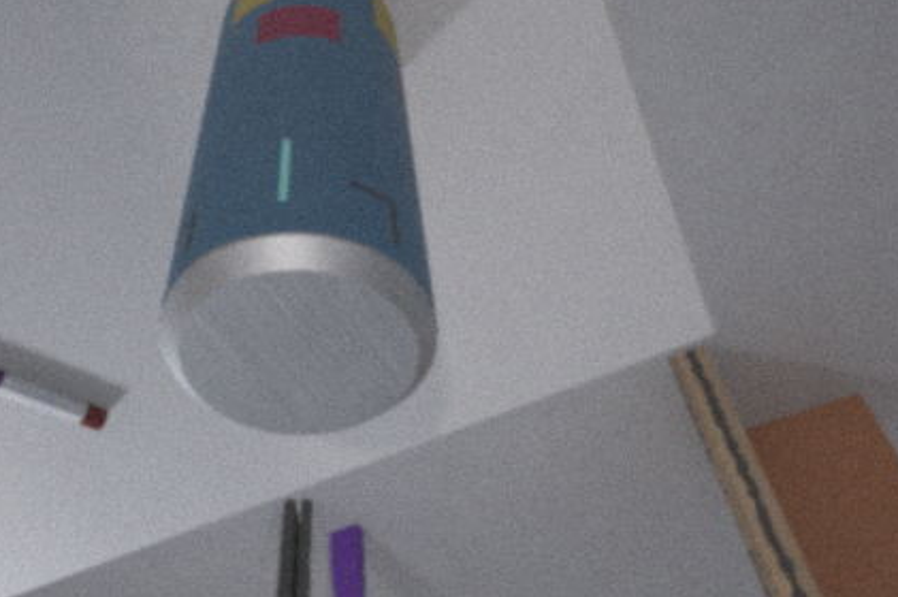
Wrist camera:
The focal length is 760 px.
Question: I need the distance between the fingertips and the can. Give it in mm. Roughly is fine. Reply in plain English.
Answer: My estimate: 52 mm.

